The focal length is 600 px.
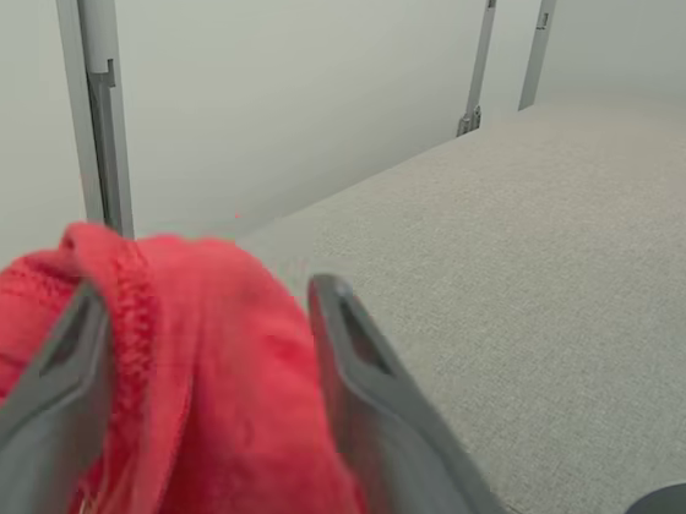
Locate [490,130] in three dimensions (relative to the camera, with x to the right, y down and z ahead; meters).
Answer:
(0.226, -0.197, 0.975)

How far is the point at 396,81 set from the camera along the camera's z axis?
48.74 inches

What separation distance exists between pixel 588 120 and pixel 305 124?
0.442 m

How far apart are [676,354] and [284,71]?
26.80 inches

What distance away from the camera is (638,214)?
67.2 cm

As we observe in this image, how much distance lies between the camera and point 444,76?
4.572 feet

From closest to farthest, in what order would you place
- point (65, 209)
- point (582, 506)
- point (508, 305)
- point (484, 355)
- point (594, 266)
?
point (582, 506) → point (484, 355) → point (508, 305) → point (594, 266) → point (65, 209)

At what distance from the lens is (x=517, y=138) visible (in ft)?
2.985

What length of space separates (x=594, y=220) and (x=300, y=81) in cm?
52.9

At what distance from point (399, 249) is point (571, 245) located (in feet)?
0.527

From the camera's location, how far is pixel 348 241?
605mm

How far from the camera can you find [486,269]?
0.560 metres

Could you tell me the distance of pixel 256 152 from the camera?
96.0 cm

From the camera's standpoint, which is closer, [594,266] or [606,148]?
[594,266]

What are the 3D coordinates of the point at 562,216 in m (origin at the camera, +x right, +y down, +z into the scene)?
(0.223, -0.042, 0.658)

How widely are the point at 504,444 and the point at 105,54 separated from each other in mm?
590

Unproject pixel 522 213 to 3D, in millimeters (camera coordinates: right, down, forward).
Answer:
(184, -45, 660)

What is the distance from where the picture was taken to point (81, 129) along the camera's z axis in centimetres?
67.6

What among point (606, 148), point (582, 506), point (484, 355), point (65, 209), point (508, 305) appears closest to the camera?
point (582, 506)

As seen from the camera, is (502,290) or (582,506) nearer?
(582,506)

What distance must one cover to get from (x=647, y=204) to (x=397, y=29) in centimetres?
63.9

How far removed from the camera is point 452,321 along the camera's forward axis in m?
0.494
